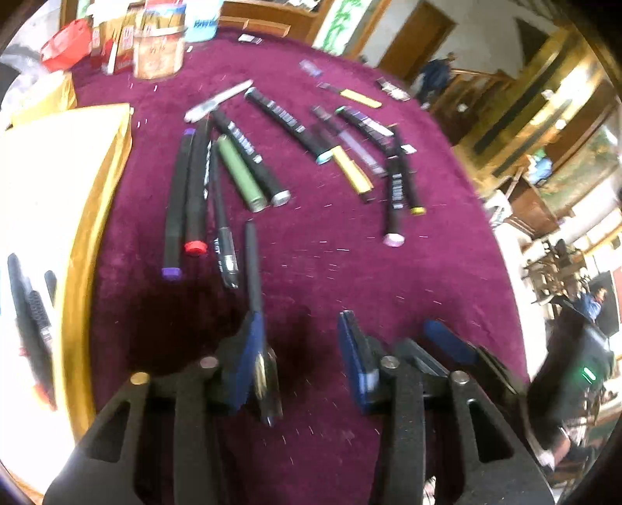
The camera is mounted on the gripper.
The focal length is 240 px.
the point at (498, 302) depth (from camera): 10.3 inches
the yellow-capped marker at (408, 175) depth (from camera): 10.7 inches
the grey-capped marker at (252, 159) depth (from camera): 7.6 inches
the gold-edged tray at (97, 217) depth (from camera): 4.6 inches
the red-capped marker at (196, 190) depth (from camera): 6.2 inches
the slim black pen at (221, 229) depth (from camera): 6.3 inches
